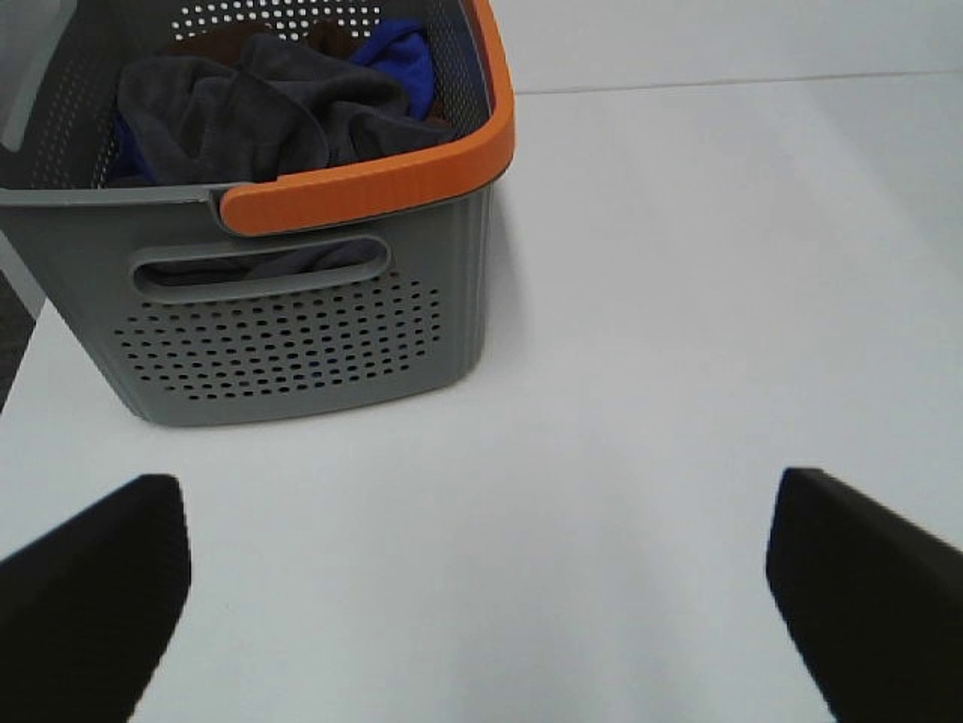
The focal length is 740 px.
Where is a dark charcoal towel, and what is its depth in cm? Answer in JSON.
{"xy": [295, 109], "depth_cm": 48.7}
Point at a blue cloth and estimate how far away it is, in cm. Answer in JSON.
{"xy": [396, 51], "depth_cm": 59.3}
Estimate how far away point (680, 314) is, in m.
0.529
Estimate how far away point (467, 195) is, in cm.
34.7
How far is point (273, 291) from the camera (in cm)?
36.1
